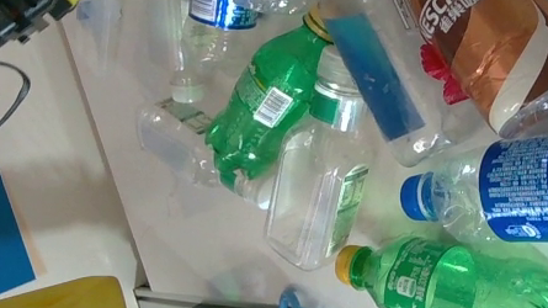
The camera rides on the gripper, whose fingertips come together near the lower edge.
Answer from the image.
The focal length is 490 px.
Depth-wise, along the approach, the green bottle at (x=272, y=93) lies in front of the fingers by 25.2 cm.
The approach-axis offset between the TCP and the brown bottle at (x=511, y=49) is 14.1 cm.
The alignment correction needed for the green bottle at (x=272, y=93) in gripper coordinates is 4.8 cm to the left and 6.0 cm down.
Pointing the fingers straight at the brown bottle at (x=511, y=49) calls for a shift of 7.6 cm to the right and 0.7 cm up.
